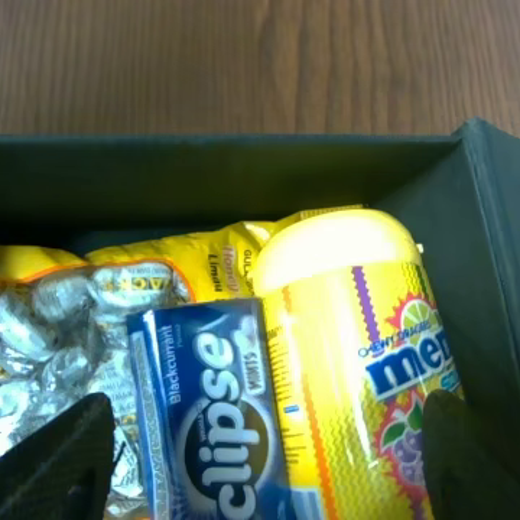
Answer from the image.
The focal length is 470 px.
Given the gripper's current pointing direction, how far ahead of the fingertips is the packet at pixel (7, 334)? -> Approx. 4.6 cm.
How far the fingers are from the blue Eclipse pack at pixel (215, 475)? -> Approx. 4.2 cm.
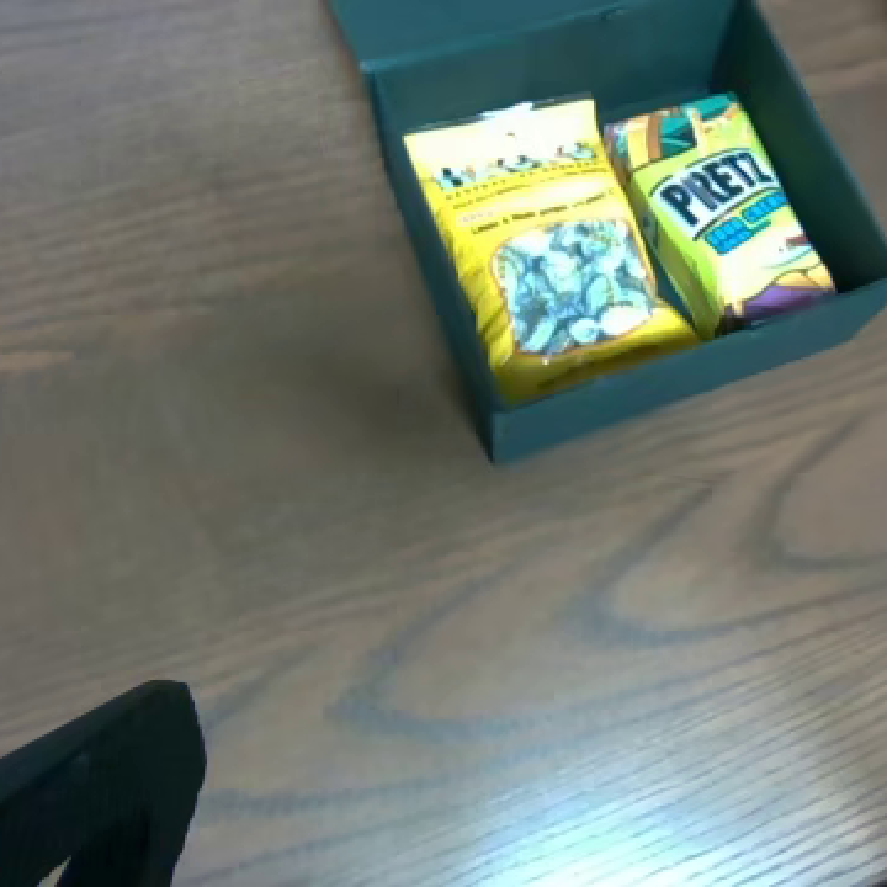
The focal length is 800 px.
Given the gripper's current pointing direction, how far ahead of the fingertips is the dark teal-black square cardboard container at pixel (459, 57)? -> Approx. 35.6 cm.
